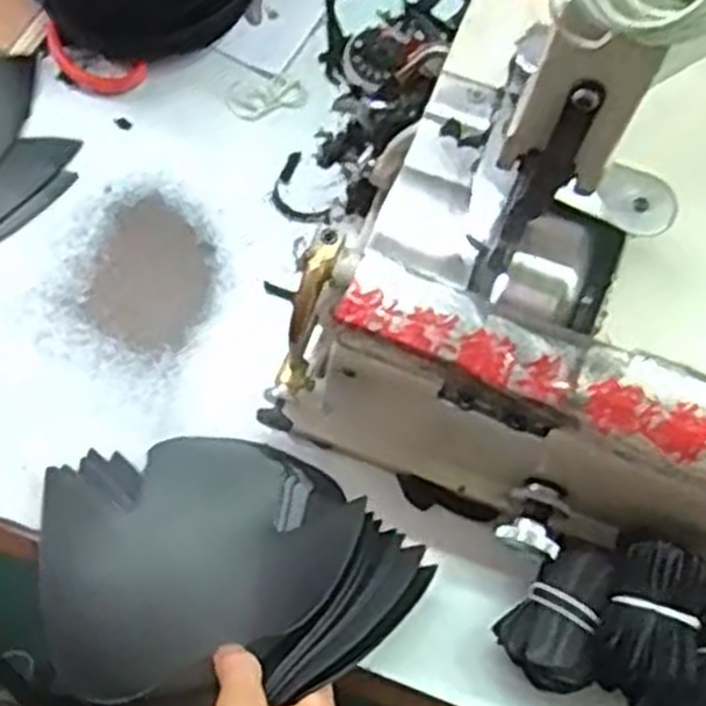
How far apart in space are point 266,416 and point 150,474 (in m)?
0.084

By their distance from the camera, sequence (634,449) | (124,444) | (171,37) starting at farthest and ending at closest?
(171,37) → (124,444) → (634,449)

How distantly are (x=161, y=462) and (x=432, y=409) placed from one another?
6.64 inches

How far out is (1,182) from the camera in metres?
0.622

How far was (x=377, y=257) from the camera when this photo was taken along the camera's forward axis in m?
0.472

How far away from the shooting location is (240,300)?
60.7cm

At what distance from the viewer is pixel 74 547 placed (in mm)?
533

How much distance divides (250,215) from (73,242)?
120 millimetres

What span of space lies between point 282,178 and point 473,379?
249 millimetres

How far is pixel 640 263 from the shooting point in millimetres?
479

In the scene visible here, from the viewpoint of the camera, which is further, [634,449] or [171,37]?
[171,37]

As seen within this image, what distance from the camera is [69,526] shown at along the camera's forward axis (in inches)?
21.23

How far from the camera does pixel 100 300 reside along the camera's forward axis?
0.602 m

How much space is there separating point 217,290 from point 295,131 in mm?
131

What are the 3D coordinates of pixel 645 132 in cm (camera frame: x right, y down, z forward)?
(14.5, -10.9, 48.8)

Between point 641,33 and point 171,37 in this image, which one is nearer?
point 641,33

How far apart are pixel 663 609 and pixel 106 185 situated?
1.442 ft

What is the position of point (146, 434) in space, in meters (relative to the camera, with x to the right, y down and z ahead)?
(-0.131, 0.052, 0.575)

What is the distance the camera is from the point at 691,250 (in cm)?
48.2

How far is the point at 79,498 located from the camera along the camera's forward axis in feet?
1.795

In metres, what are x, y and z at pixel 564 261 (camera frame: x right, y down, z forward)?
(0.106, -0.045, 0.484)

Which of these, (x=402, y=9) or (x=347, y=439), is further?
(x=402, y=9)

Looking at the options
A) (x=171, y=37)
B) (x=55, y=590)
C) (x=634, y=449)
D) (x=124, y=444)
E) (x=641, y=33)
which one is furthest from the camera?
(x=171, y=37)
